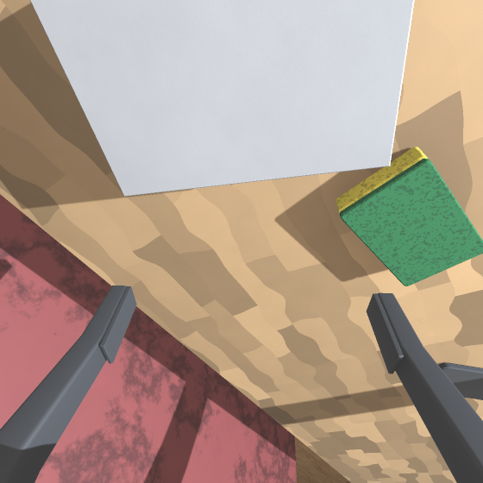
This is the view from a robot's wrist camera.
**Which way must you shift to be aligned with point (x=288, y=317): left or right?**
Right.

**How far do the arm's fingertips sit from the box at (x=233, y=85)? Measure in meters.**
0.10 meters.

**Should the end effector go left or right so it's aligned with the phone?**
Right.

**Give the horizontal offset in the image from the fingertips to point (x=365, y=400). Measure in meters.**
Right 0.19 meters.

